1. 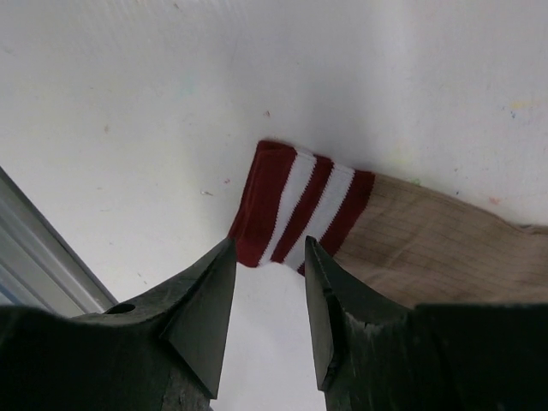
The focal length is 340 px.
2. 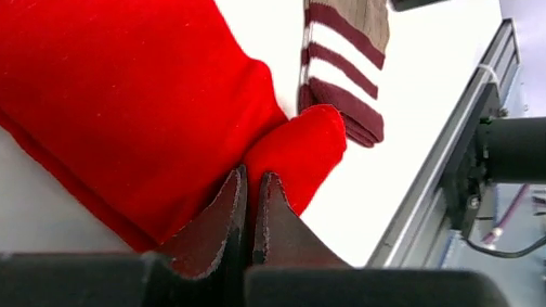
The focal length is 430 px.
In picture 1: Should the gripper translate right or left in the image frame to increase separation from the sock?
Left.

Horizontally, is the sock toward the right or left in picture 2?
Left.

